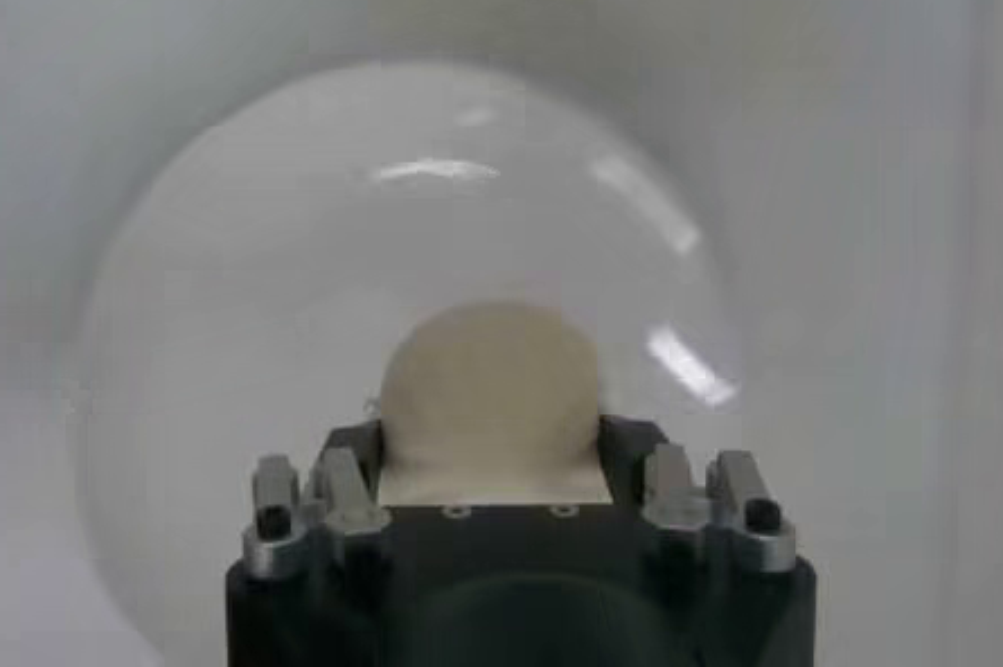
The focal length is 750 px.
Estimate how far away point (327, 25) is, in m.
0.348
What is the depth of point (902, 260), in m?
0.425
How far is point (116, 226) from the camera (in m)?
0.329
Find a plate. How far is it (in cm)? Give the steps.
Pixel: (228, 314)
Endpoints: (80, 447), (678, 199)
Size in the image = sqrt((678 - 80)^2 + (447 - 199)^2) = 647 px
Physical size: about 29.1 cm
Distance = focal length * physical size / size in the image = 750 * 29.1 / 647 = 33.7 cm
